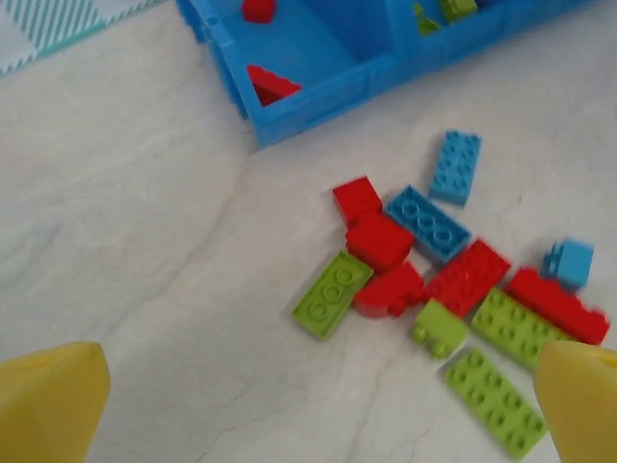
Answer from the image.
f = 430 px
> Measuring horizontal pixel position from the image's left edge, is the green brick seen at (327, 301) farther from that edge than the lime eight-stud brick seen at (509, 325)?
no
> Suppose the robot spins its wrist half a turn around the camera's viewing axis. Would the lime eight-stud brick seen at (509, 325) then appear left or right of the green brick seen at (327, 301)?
left
